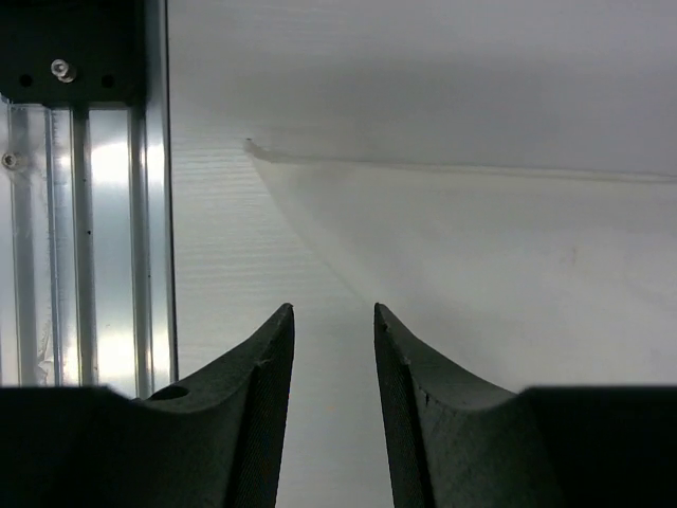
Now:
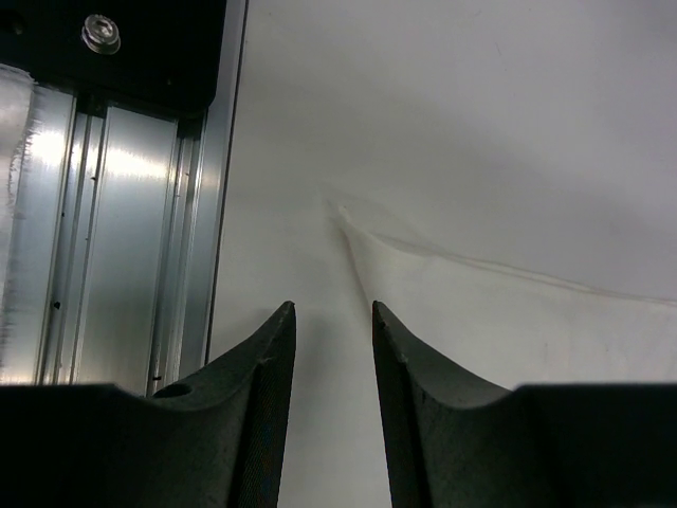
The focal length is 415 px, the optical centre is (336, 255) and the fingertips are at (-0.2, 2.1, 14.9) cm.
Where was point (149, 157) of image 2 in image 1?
[116, 142]
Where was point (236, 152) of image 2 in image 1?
[173, 122]
